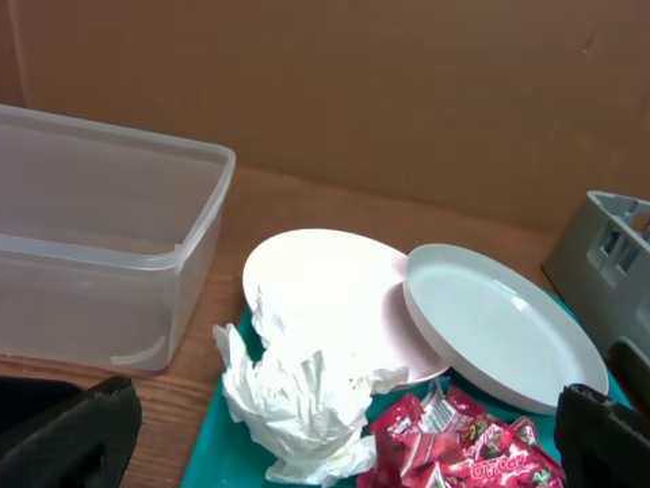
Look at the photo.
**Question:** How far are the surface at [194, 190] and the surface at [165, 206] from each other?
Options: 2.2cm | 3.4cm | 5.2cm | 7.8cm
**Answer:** 3.4cm

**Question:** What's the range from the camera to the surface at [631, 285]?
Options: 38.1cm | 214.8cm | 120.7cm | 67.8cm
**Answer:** 38.1cm

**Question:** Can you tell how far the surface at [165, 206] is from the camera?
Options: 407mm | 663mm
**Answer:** 407mm

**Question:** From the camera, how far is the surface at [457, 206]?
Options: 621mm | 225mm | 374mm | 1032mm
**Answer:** 621mm

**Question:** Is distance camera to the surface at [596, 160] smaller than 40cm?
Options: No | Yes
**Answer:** No

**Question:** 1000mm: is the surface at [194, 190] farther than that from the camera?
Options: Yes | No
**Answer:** No

